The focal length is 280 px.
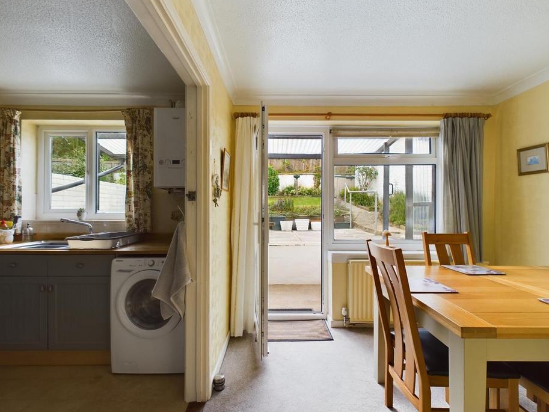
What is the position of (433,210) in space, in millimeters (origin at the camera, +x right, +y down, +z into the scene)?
(1798, 44, 3194)

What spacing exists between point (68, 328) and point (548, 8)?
12.8ft

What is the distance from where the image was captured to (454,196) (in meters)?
2.85

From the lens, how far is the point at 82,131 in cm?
301

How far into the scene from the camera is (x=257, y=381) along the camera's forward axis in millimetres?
2052

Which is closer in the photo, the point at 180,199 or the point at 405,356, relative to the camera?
the point at 405,356

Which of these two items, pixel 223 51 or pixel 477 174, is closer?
pixel 223 51

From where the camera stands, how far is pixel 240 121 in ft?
9.31

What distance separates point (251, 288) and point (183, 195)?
1161 millimetres

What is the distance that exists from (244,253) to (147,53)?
188cm

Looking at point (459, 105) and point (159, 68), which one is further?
point (459, 105)

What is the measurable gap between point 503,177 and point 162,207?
11.4ft

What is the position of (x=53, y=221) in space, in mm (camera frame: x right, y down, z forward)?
(-2297, 153, 2904)

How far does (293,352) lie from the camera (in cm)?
245

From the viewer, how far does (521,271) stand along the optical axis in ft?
6.65

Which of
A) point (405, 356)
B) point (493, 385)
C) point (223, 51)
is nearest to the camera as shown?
point (493, 385)

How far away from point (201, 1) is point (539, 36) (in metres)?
2.26

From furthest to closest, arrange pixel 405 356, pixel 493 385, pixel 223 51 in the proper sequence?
pixel 223 51 > pixel 405 356 > pixel 493 385

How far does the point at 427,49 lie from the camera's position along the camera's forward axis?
6.67ft

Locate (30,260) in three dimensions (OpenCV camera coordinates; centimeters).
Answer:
(-192, 43, 221)

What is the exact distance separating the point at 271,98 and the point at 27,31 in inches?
76.4

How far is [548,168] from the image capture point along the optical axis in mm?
2378

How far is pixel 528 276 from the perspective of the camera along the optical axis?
1868 millimetres
